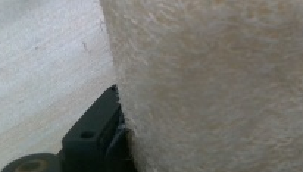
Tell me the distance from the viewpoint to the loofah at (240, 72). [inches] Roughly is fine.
~2 inches
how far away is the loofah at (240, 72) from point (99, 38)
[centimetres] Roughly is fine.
~9 centimetres
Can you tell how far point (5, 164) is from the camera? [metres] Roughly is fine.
~0.14 metres
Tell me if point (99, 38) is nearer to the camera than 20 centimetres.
Yep
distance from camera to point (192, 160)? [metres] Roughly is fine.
~0.06 metres
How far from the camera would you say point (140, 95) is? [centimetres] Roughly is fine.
~7 centimetres
